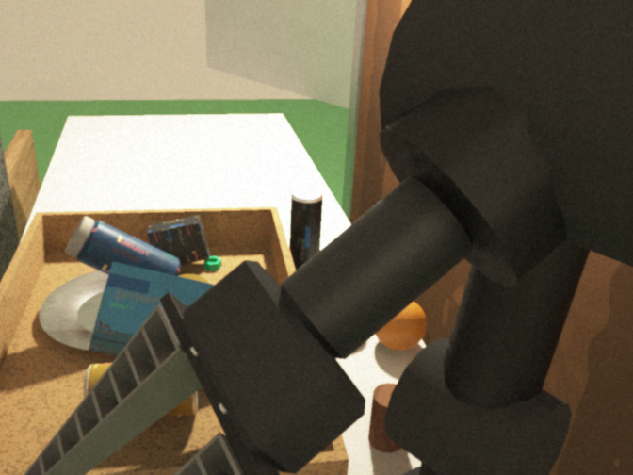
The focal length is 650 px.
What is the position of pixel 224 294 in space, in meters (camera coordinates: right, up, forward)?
(-0.039, -0.024, 0.275)

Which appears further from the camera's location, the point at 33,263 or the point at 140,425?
the point at 33,263

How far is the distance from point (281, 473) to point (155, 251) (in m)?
0.40

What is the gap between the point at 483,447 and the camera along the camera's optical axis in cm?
50.4

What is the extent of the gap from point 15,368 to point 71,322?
0.337 ft

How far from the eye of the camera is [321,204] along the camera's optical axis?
3.464ft

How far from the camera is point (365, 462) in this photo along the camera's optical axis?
0.72 metres

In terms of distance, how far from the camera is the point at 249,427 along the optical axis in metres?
0.23

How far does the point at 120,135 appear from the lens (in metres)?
1.69

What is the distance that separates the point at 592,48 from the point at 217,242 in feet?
3.20

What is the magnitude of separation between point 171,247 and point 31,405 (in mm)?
351

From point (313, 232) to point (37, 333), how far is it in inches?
17.12

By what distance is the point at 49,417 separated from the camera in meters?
0.76

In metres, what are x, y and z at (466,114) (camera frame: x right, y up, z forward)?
(0.055, 0.045, 0.237)

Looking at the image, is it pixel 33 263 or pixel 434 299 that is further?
pixel 434 299

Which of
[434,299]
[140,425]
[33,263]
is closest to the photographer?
[140,425]

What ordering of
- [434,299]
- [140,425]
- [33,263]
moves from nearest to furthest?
[140,425], [33,263], [434,299]

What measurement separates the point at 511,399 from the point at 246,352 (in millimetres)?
330

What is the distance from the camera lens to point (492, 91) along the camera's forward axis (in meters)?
0.24

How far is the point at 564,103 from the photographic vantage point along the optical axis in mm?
220

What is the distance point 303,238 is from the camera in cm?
106.6

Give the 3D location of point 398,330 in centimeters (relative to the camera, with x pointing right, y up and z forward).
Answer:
(11.1, -12.5, 87.3)
